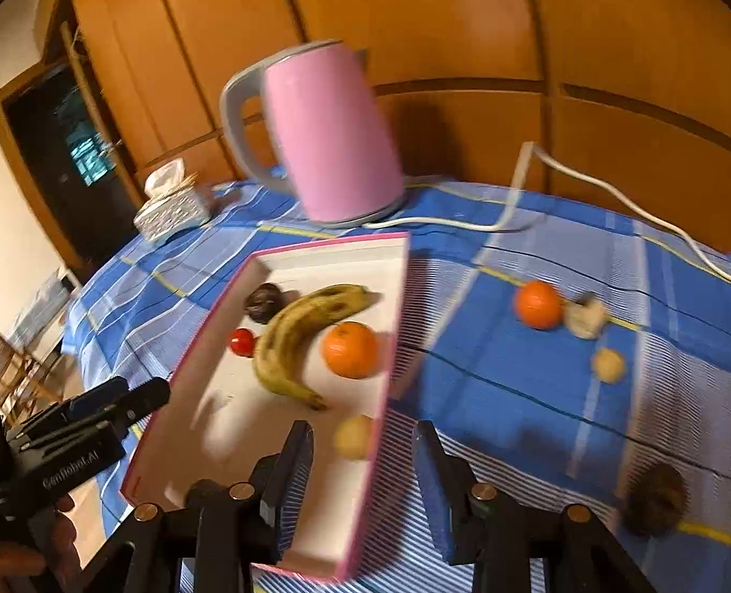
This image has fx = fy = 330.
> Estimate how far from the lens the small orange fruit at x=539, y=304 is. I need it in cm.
Around 22 cm.
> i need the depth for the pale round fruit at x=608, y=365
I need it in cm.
Around 18 cm.
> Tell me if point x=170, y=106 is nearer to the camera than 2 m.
Yes.
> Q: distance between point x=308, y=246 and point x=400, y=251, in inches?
Around 4 in.
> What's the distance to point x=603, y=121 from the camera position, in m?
Around 0.30 m.
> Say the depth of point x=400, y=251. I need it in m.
Around 0.32 m.
